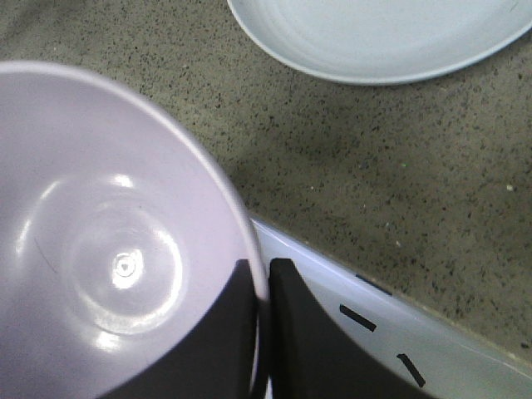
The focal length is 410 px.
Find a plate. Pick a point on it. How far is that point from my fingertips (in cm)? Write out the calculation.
Where the fingertips would meet: pixel (265, 287), depth: about 12.0 cm
Plate: pixel (357, 41), depth: about 26.6 cm
Forward = object depth - fingertip depth = 26.6 - 12.0 = 14.6 cm
Right of the fingertips: about 6.0 cm
Down from the fingertips: about -12.3 cm
Total distance = sqrt(forward^2 + right^2 + down^2) = sqrt(14.6^2 + 6.0^2 + (-12.3)^2) = 20.0 cm
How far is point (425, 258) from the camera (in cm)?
22.7
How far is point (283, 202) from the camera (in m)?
0.258
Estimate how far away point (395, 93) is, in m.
0.259
